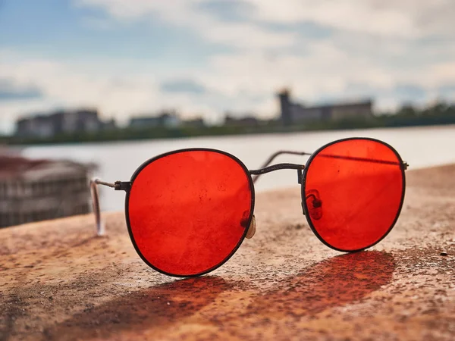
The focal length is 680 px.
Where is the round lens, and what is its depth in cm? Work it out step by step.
Pixel: (189, 211)
Edges: (142, 258), (239, 161)
Size in pixels = sqrt((239 - 142)**2 + (258 - 161)**2) = 137 px
Physical size ~ 5.4 cm
Distance from the camera = focal length * physical size / size in pixels = 680 * 5.4 / 137 = 26.8 cm
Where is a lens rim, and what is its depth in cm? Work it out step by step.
Pixel: (177, 152)
Edges: (136, 251), (242, 163)
Size in pixels = sqrt((242 - 136)**2 + (251 - 163)**2) = 138 px
Physical size ~ 5.3 cm
Distance from the camera = focal length * physical size / size in pixels = 680 * 5.3 / 138 = 26.1 cm
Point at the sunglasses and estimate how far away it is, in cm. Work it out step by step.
Pixel: (222, 201)
Edges: (97, 220), (404, 186)
Size in pixels = sqrt((404 - 97)**2 + (220 - 186)**2) = 309 px
Physical size ~ 12.5 cm
Distance from the camera = focal length * physical size / size in pixels = 680 * 12.5 / 309 = 27.5 cm
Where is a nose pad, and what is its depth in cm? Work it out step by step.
Pixel: (314, 204)
Edges: (311, 189), (317, 220)
Size in pixels = sqrt((317 - 311)**2 + (220 - 189)**2) = 32 px
Physical size ~ 1.3 cm
Distance from the camera = focal length * physical size / size in pixels = 680 * 1.3 / 32 = 27.6 cm
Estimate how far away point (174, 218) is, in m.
0.266
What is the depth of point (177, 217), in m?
0.266
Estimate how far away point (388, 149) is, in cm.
30.2
